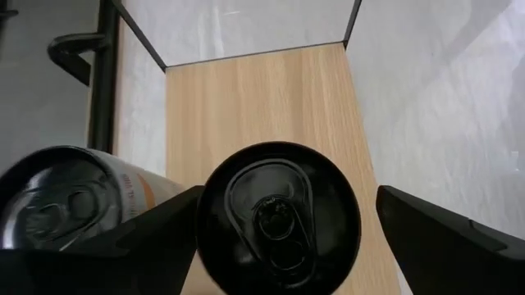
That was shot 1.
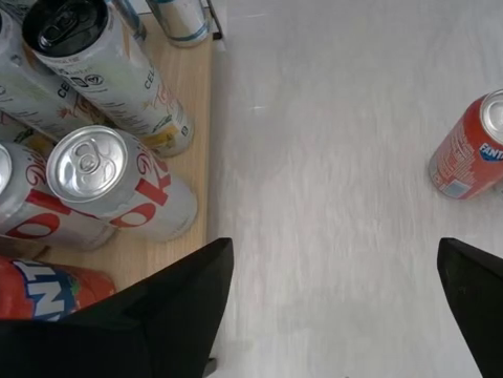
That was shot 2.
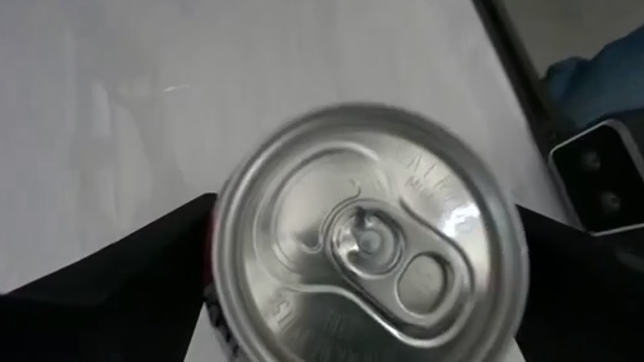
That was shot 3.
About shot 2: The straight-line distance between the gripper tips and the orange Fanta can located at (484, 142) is 21.4 cm.
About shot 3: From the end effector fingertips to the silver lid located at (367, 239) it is 3.7 cm.
